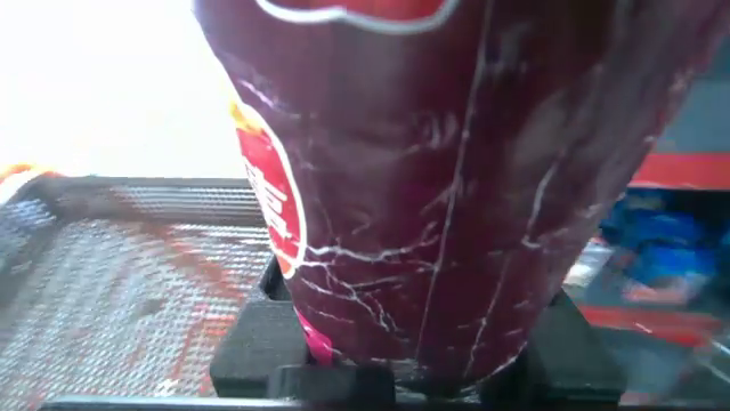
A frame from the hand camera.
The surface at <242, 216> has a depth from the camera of 552 mm.
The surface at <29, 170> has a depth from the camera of 567 mm.
